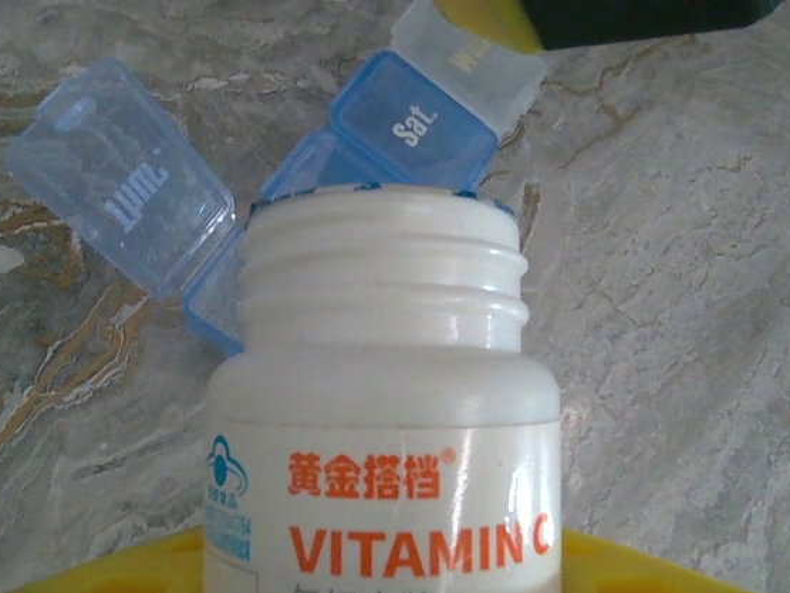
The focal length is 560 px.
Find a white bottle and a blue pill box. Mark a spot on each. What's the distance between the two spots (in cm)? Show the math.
White bottle: pixel (387, 427), depth ≈ 5.6 cm
Blue pill box: pixel (337, 157), depth ≈ 13.1 cm
Difference across the image ≈ 5.3 cm
Depth difference = 13.1 - 5.6 = 7.5 cm
Straight-line distance = √(difference across the image² + depth difference²) = √(5.3² + 7.5²) = 9.2 cm
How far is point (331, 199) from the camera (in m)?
0.062
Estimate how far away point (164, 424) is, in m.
0.133
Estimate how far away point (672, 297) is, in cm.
17.8
